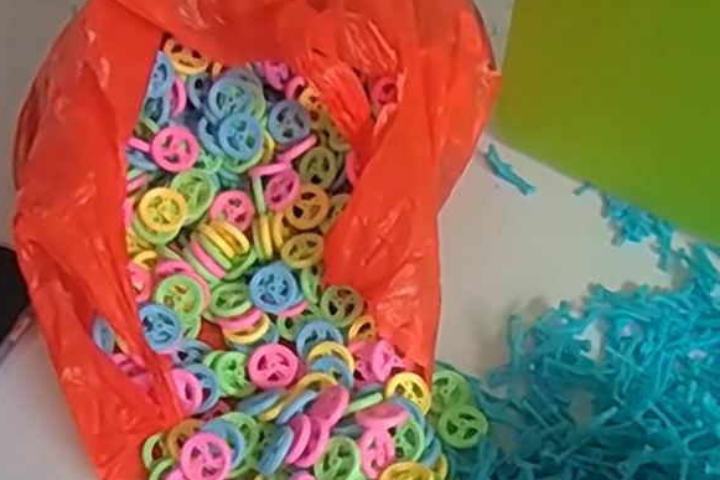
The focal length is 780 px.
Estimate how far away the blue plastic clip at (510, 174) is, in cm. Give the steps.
Endpoints: (487, 146), (532, 193)
Real size ≈ 5.0 cm
Size in pixels = √((532 - 487)² + (193 - 146)²) = 65 px
Depth = focal length × real size / size in pixels = 780 × 5.0 / 65 = 60.0 cm
